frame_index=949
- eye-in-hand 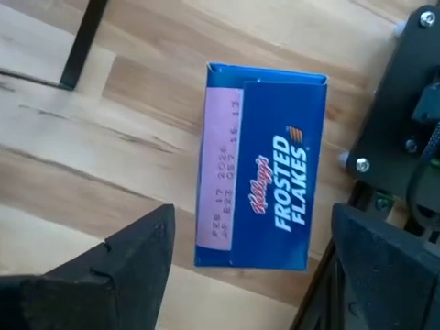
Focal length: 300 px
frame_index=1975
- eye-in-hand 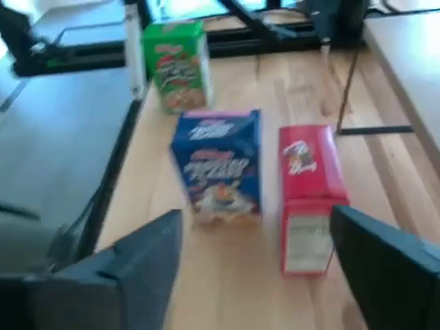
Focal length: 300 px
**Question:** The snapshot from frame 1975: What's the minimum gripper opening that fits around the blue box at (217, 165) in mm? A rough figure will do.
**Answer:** roughly 72mm

